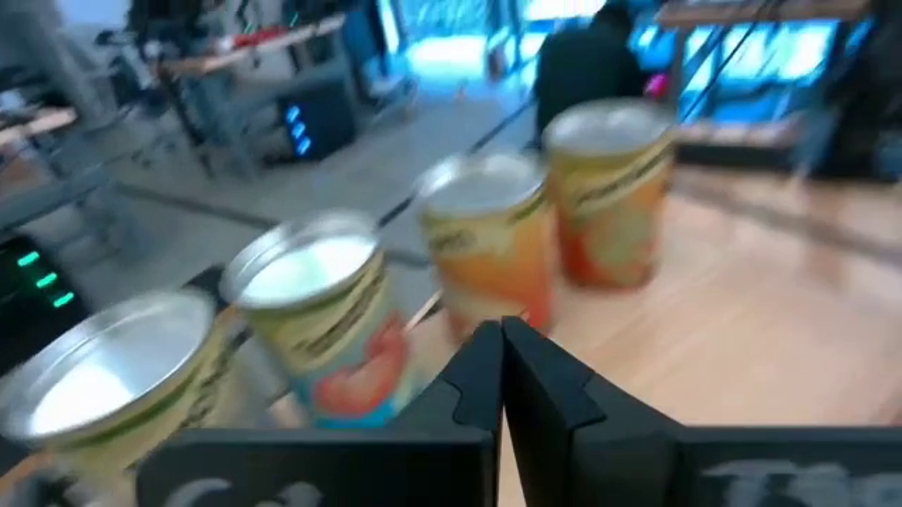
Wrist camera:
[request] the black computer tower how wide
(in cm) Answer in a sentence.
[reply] The span of the black computer tower from edge to edge is 55.0cm.
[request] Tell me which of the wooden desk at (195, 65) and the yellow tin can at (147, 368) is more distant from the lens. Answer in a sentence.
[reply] In terms of distance to the camera, between the wooden desk at (195, 65) and the yellow tin can at (147, 368) the larger belongs to the wooden desk.
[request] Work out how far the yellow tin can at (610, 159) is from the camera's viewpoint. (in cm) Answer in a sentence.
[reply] From where the picture was taken, the yellow tin can at (610, 159) is about 23.4cm away.
